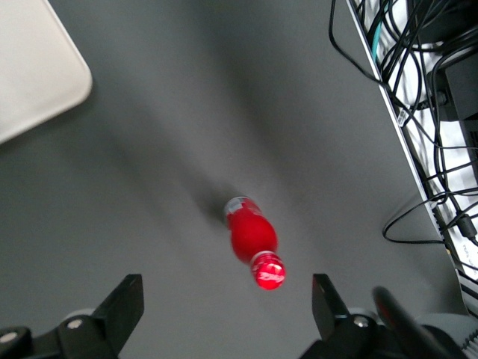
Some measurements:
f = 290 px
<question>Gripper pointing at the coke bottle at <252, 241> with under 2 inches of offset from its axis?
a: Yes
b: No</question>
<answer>a: Yes</answer>
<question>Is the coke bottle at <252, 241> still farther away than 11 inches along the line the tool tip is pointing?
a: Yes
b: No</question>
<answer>b: No</answer>
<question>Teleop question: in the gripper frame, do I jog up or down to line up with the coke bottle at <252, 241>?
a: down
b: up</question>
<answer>a: down</answer>
